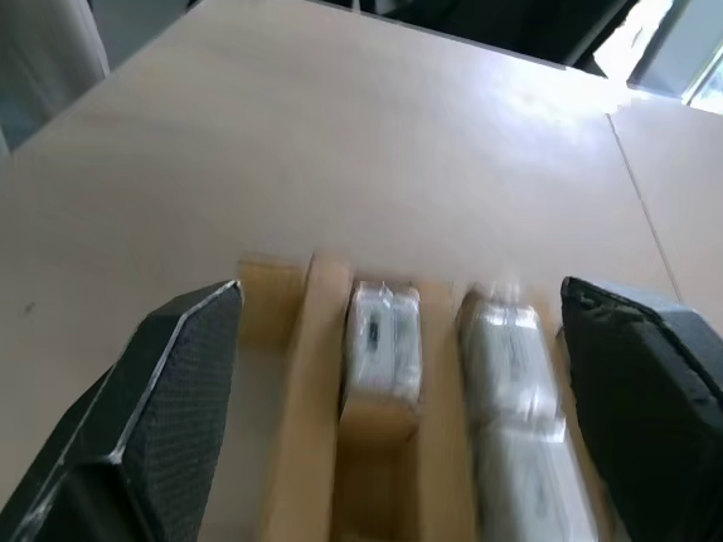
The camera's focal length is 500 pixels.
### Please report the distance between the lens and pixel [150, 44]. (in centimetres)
Roughly 36.4 cm.

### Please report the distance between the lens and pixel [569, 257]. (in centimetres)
Roughly 29.3 cm.

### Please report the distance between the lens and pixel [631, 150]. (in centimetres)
Roughly 40.8 cm.

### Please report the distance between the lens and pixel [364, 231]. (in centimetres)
Roughly 26.8 cm.

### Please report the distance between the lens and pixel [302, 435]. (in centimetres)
Roughly 13.3 cm.

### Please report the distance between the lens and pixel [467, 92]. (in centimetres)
Roughly 43.1 cm.

